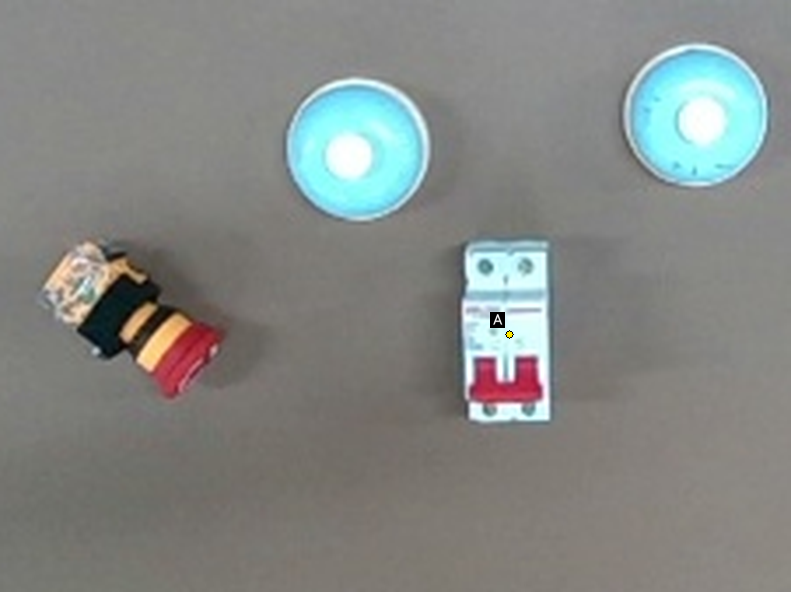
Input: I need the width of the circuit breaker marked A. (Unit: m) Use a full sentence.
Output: The span of the circuit breaker marked A from edge to edge is 0.037 meters.
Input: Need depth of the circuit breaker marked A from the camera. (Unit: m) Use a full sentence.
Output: The range from the camera to the circuit breaker marked A is 0.573 meters.
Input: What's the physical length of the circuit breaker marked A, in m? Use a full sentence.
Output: At full length, the circuit breaker marked A measures close to 0.077 meters.
